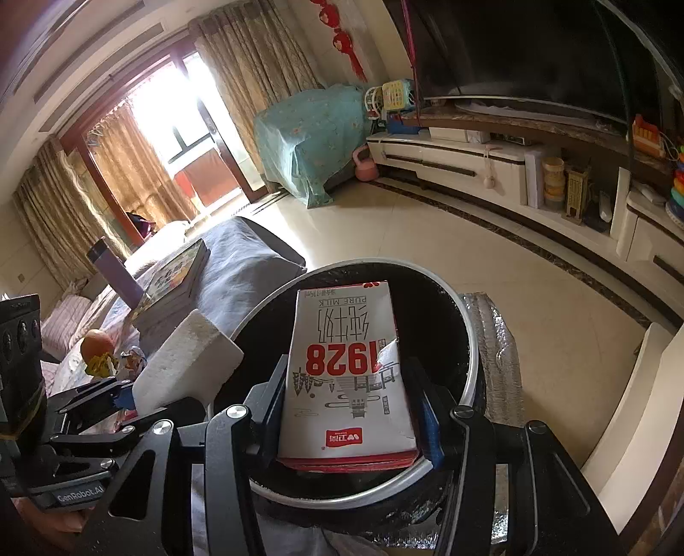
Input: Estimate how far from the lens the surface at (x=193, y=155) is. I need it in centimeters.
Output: Depth: 255.2 centimeters.
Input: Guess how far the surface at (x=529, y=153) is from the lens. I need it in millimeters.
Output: The camera is 594 millimeters from the surface at (x=529, y=153).
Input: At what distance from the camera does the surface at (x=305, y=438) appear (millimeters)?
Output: 80 millimeters, roughly.
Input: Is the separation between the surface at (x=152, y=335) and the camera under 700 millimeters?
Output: Yep.
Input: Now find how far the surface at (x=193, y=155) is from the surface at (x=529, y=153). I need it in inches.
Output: Roughly 134.2 inches in a straight line.
